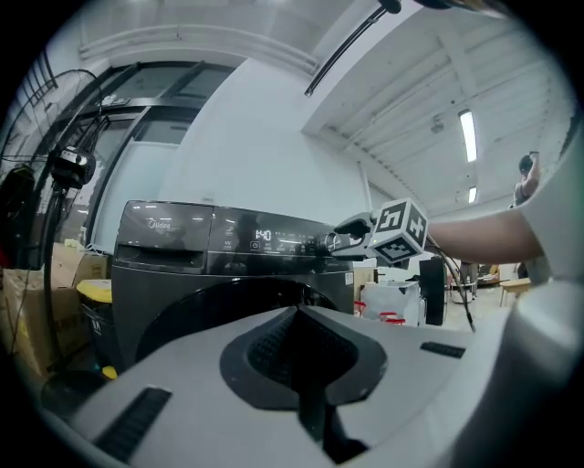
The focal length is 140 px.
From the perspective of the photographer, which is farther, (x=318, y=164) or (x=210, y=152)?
(x=318, y=164)

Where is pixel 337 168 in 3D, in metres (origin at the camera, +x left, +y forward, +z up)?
(-0.574, 1.676, 0.883)

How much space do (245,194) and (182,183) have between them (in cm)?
50.2

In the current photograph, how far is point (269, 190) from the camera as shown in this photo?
1159 millimetres

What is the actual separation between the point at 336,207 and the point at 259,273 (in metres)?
1.424

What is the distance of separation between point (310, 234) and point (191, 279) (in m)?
0.266

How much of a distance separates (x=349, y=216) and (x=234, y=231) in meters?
1.568

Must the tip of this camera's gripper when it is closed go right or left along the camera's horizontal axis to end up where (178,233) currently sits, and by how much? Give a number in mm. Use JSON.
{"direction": "left", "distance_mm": 211}

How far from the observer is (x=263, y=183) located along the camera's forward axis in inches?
44.93

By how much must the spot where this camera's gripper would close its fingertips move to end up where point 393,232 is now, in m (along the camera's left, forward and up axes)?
(-0.132, 0.059, 0.057)

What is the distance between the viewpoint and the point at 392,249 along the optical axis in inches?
7.16

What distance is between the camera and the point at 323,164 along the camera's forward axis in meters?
1.562

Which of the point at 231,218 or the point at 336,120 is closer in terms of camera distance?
the point at 231,218

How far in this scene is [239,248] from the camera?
0.246 metres

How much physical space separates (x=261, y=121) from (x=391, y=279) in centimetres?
306.2

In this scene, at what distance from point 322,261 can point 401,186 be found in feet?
11.804

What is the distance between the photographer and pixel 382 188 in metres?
2.541

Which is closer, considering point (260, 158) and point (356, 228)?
point (356, 228)

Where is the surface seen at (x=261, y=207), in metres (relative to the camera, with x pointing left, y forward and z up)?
(0.266, 1.096, 0.230)

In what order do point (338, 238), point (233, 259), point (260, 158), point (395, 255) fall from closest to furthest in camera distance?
point (395, 255), point (233, 259), point (338, 238), point (260, 158)

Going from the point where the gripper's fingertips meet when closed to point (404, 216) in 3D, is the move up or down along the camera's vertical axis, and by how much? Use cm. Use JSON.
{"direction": "up", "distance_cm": 8.0}

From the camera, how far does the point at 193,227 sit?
21.5cm

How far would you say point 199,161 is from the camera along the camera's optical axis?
0.913m

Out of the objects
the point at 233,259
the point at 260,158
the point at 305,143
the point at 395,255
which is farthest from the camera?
the point at 305,143

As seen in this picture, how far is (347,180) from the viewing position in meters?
1.726

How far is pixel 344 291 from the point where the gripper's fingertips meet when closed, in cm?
29.6

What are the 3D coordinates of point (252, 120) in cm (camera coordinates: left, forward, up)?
(45.5, 121.1, 125.7)
